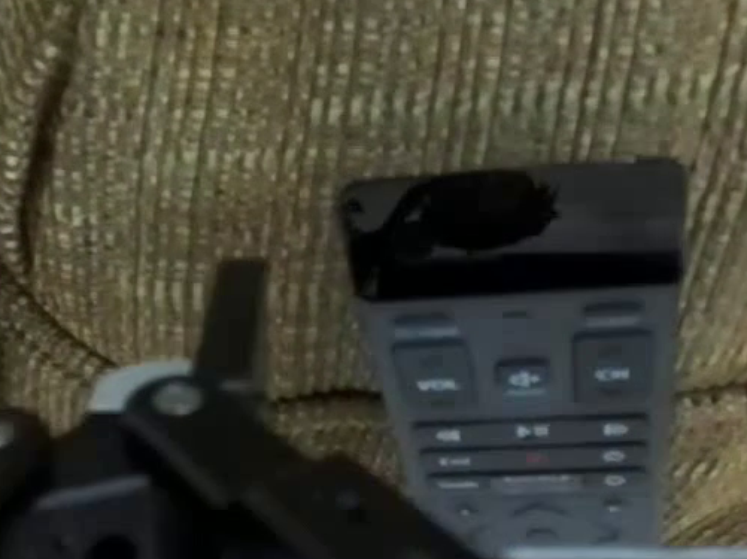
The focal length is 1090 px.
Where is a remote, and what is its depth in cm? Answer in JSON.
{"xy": [513, 260], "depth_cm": 14.6}
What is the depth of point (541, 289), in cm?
14.5
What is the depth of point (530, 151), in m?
0.177
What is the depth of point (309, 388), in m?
0.206
